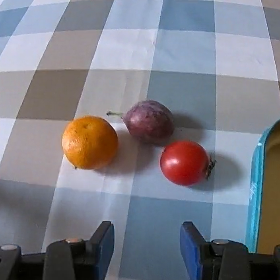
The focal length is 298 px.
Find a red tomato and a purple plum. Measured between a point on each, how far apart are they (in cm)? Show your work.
Red tomato: at (184, 162), depth ~ 21.1 cm
Purple plum: at (149, 121), depth ~ 22.7 cm
Offset in the image plane ~ 4.0 cm
Depth offset = 22.7 - 21.1 = 1.6 cm
Total distance = sqrt(offset in the image plane**2 + depth offset**2) = sqrt(4.0**2 + 1.6**2) = 4.3 cm
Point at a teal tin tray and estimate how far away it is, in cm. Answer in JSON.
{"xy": [255, 189], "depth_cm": 19.7}
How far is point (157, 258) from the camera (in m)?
0.211
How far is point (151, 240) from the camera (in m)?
0.217
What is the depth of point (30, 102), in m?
0.284
